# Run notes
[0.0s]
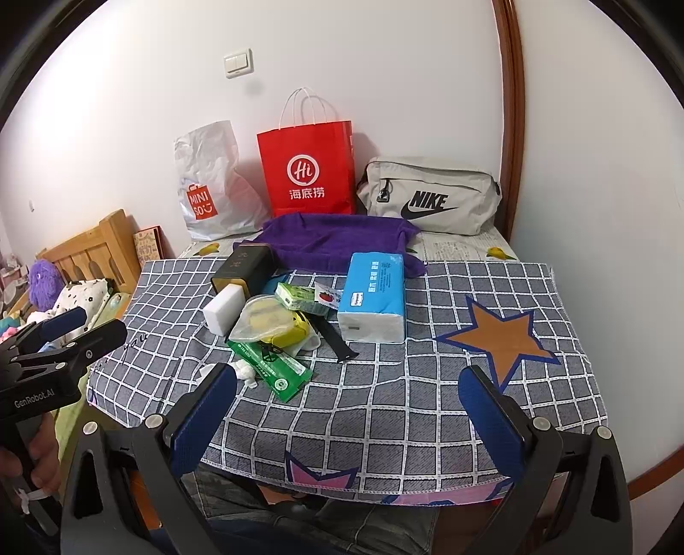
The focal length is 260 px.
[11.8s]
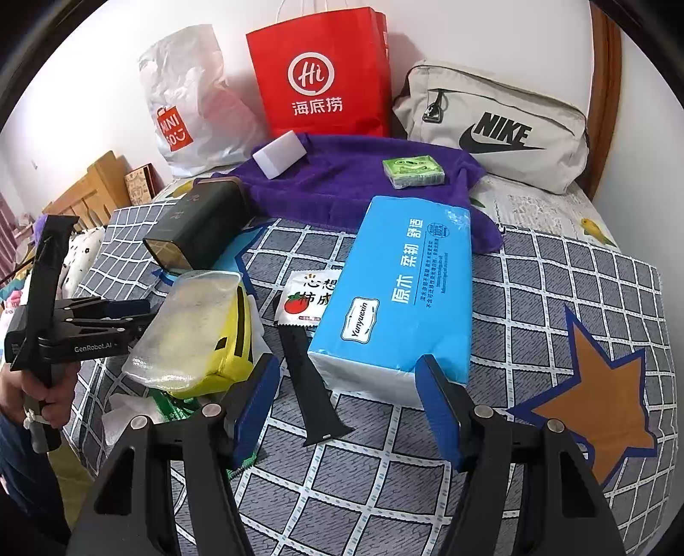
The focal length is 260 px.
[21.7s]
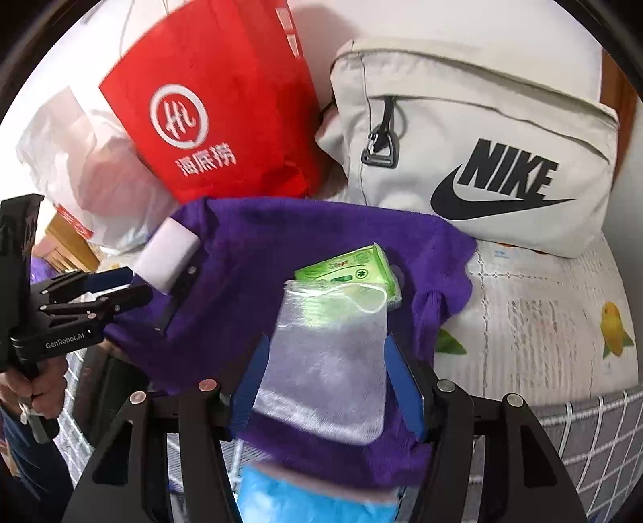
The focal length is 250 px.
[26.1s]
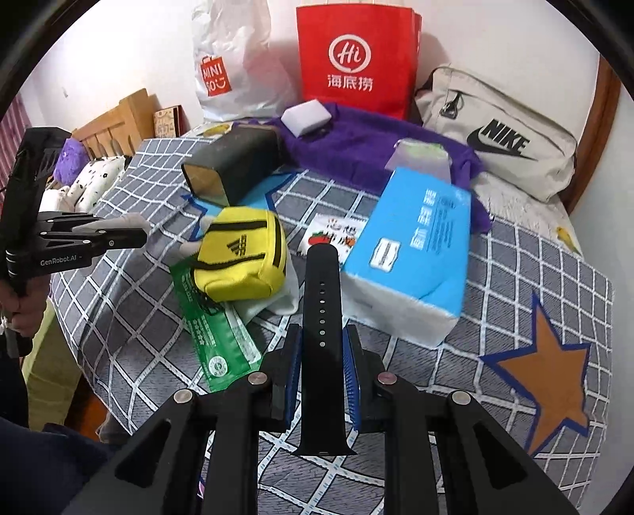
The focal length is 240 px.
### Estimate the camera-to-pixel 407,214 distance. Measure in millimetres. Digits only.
186

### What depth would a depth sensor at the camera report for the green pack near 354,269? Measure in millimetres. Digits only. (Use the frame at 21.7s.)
191

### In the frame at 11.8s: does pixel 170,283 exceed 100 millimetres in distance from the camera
yes

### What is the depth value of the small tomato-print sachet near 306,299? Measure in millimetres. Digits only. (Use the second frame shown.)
220

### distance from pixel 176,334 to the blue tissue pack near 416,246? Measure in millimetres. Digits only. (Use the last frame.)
214

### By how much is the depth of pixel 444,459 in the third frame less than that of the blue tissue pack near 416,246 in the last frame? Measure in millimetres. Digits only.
119

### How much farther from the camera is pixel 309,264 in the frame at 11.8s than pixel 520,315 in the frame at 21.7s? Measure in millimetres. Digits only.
93

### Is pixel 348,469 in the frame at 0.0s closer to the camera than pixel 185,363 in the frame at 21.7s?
no

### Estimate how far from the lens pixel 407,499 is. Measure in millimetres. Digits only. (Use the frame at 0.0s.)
212

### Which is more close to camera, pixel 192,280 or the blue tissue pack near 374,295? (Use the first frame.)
blue tissue pack near 374,295

